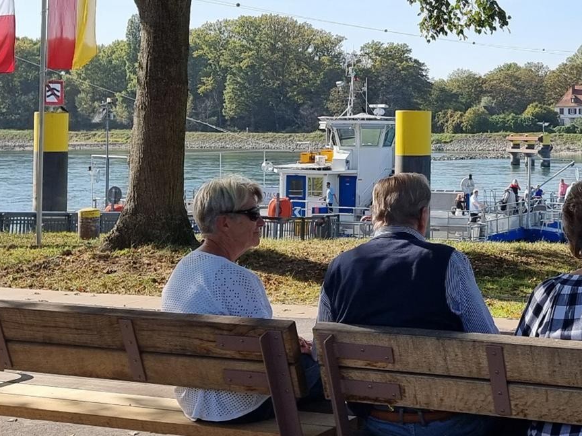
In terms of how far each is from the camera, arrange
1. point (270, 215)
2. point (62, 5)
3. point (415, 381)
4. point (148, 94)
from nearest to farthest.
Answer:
point (415, 381) → point (148, 94) → point (62, 5) → point (270, 215)

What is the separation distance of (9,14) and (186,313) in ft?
46.5

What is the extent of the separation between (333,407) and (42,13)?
47.1 feet

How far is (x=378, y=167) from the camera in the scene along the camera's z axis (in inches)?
1132

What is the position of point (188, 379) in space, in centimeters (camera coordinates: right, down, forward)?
(-27, 43, 364)

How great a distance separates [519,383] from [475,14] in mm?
11537

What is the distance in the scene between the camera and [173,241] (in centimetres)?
1252

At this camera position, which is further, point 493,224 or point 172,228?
point 493,224

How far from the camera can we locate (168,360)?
11.9ft

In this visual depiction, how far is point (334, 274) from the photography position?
354 cm

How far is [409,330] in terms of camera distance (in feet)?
10.6

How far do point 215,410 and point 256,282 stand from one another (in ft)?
1.22

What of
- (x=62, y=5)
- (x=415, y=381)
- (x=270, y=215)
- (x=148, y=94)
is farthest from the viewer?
(x=270, y=215)

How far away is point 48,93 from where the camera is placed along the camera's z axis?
77.0 feet

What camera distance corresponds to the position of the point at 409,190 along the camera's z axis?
354cm

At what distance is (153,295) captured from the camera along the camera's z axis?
10.2 meters

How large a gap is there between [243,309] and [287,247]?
9.58 meters

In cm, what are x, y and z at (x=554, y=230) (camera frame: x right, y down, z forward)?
(567, 27, 2841)

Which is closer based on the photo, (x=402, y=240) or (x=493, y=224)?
(x=402, y=240)

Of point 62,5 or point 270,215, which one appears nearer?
point 62,5

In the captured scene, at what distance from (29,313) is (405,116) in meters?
20.4

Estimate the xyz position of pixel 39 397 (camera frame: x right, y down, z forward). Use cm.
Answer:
(-77, 56, 433)

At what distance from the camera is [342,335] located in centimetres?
330
